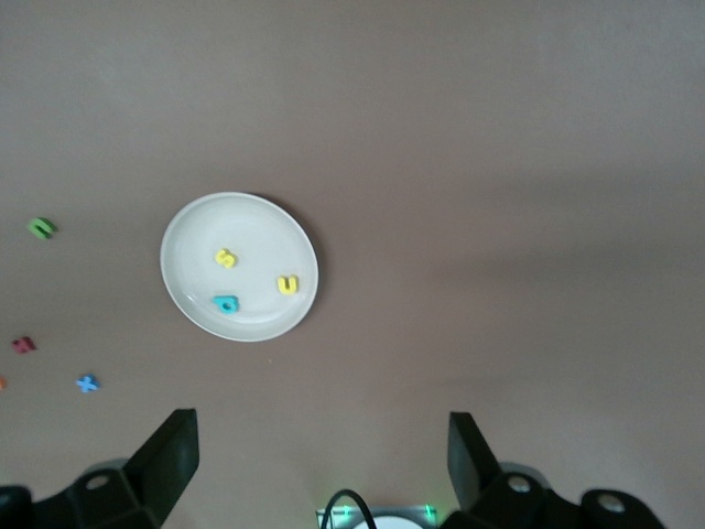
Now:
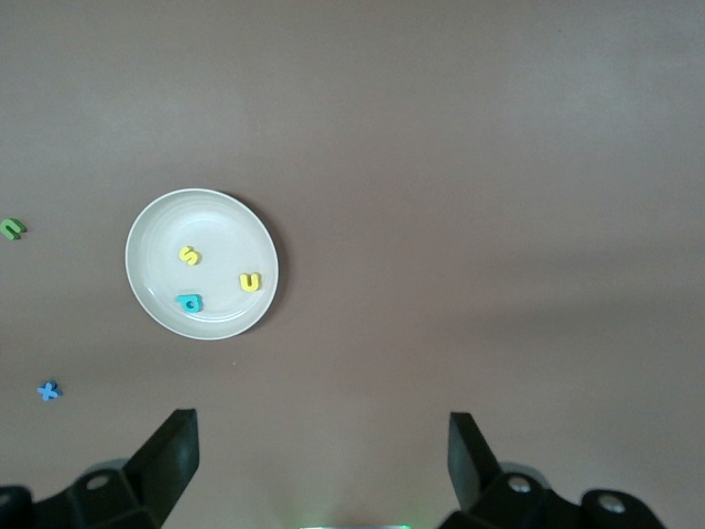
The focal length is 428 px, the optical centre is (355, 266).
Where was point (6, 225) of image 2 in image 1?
[35, 224]
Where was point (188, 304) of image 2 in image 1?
[225, 305]
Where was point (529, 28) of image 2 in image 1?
[592, 23]
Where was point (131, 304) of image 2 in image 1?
[167, 304]
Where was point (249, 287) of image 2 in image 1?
[287, 289]
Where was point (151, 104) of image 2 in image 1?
[183, 101]
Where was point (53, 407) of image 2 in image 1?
[93, 398]
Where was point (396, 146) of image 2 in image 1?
[441, 149]
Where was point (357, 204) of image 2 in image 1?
[398, 208]
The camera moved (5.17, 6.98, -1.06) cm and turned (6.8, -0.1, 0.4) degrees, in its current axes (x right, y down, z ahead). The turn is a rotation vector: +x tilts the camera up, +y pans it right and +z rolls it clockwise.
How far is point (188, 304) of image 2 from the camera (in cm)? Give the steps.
In image 1: (225, 305)
Lens distortion: small
Corrected for the turn = (225, 305) rotated by (-6.8, 0.1, -0.4) degrees = (224, 358)
Shift in y = 358 - 304 = 54 px
Pixels from centre = 358 - 266 = 92 px
Depth = (focal length × move down - pixels from centre × move ahead) / shift = (428 × 6.98 - 92 × (-1.06)) / 54 = (2987.44 - (-97.52)) / 54 = 3084.96 / 54 = 57.1 cm
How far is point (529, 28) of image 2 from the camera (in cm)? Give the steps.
In image 1: (592, 23)
Lens distortion: small
Corrected for the turn = (592, 23) rotated by (-6.8, 0.1, -0.4) degrees = (578, 85)
Shift in y = 85 - 28 = 57 px
Pixels from centre = 85 - 266 = -181 px
Depth = (focal length × move down - pixels from centre × move ahead) / shift = (428 × 6.98 - (-181) × (-1.06)) / 57 = (2987.44 - 191.86) / 57 = 2795.58 / 57 = 49.0 cm
